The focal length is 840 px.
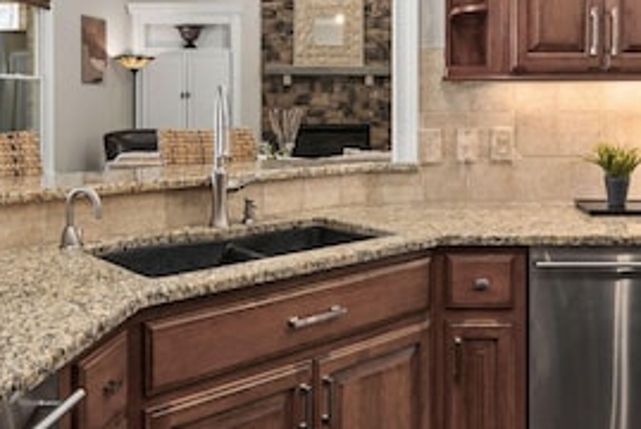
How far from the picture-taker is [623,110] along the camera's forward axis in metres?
3.07

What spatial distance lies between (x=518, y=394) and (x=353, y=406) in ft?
1.94

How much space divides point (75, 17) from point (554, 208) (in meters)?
5.72

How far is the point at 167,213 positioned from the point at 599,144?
1620mm

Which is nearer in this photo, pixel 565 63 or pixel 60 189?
pixel 60 189

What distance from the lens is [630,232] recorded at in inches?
97.4

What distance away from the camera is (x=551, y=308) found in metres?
2.50

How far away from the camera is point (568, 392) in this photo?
8.27ft

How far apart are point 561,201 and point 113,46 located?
20.9 feet

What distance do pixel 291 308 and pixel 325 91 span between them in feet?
22.3

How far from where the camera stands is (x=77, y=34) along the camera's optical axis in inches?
300

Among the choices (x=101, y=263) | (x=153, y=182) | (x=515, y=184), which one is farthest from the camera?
(x=515, y=184)

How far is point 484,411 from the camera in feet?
8.35

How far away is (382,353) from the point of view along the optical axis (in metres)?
2.29

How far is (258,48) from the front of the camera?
8.73m

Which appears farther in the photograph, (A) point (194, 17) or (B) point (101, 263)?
(A) point (194, 17)

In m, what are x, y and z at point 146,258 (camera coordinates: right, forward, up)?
(-0.46, 2.34, -0.11)

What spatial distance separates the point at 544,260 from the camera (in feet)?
8.12

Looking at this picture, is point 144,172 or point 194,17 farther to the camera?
point 194,17

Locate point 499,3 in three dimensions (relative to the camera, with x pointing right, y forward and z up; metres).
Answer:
(0.60, 2.75, 0.71)

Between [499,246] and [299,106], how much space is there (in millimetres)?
6320

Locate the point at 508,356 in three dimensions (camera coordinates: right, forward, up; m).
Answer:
(0.56, 2.52, -0.41)

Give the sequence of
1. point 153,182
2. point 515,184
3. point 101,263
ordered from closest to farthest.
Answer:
1. point 101,263
2. point 153,182
3. point 515,184
